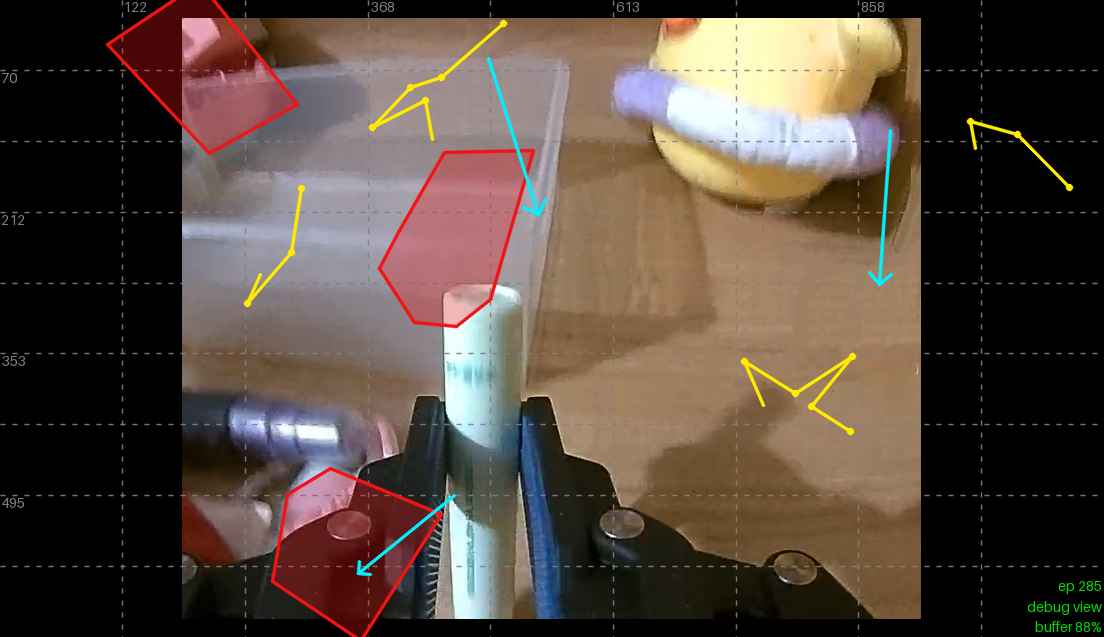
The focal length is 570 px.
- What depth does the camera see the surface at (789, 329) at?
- The camera is 9.6 inches from the surface at (789, 329).
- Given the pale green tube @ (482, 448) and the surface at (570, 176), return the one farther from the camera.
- the surface at (570, 176)
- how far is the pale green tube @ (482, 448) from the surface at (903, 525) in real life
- Around 6.7 inches, point to point.
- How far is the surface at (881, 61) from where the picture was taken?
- Depth: 7.1 inches.
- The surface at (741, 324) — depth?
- 9.7 inches.
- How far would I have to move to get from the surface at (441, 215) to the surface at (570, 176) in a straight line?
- Close to 3.4 inches.
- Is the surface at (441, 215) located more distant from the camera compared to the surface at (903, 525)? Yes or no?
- yes
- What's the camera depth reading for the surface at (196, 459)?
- Roughly 7.4 inches from the viewpoint.
